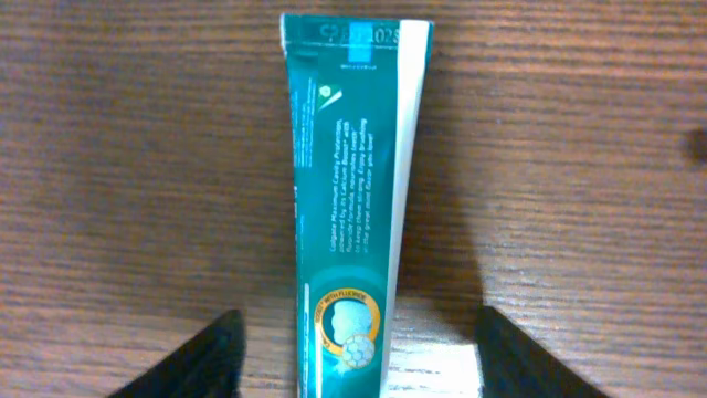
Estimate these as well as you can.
From the viewpoint of this photo, the spot at <693, 265> is 0.096m away.
The toothpaste tube @ <348, 166> appears at a camera distance of 0.080m.
The range from the camera to the spot at <420, 201> is 0.096m.
In camera coordinates, the spot at <268, 273> has a depth of 0.100m.
